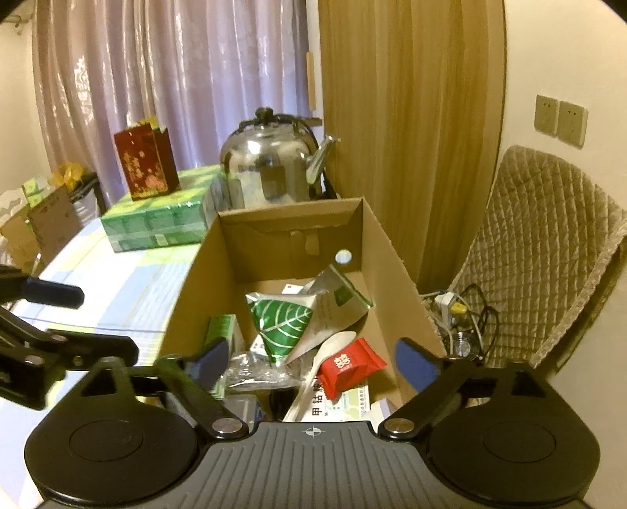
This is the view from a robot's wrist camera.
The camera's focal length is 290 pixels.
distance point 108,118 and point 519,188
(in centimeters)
It comes to 191.1 centimeters.
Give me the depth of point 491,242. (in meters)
I'd say 0.668 meters.
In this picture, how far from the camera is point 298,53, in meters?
Approximately 1.138 meters.
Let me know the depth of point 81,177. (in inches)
Depth: 50.6 inches.
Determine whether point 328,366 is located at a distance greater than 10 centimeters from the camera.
yes
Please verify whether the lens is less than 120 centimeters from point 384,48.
yes
